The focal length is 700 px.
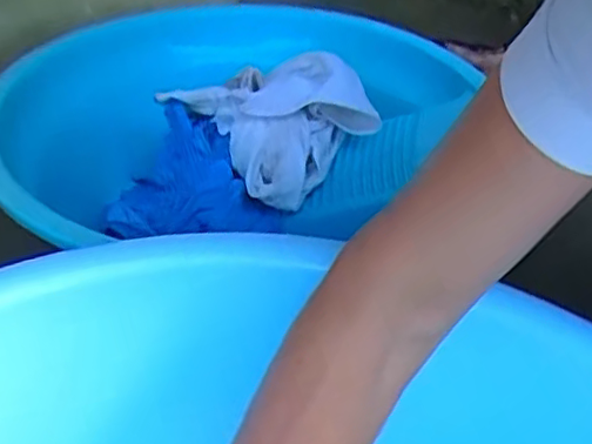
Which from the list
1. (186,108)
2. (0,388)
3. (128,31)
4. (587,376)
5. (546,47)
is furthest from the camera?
(128,31)

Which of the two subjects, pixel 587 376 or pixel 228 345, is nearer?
pixel 587 376

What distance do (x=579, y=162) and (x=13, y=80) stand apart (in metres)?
0.573

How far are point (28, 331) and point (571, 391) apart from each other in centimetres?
30.4

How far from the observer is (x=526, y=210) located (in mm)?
290

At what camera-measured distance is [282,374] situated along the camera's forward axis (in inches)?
13.09

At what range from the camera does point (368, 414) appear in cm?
33.2

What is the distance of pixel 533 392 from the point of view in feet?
1.274

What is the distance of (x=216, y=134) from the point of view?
0.701 m

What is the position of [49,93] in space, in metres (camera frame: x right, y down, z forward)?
(-0.258, -0.135, 0.731)

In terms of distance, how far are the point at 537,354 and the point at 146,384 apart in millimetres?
246

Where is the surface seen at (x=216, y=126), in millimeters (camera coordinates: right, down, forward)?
(-79, -96, 700)

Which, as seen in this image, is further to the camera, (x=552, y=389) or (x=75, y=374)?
(x=75, y=374)

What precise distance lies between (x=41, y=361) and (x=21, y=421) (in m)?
0.045

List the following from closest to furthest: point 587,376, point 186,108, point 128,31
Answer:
1. point 587,376
2. point 186,108
3. point 128,31

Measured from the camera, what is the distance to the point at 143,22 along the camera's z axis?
2.761ft

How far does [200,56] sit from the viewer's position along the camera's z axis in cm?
85.9

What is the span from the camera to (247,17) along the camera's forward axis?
2.862 feet

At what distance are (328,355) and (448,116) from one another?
1.530 feet

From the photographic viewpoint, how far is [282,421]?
1.061 ft

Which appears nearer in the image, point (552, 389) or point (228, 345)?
point (552, 389)

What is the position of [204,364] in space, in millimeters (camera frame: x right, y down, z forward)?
(-61, 96, 471)

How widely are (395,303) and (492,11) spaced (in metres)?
1.020
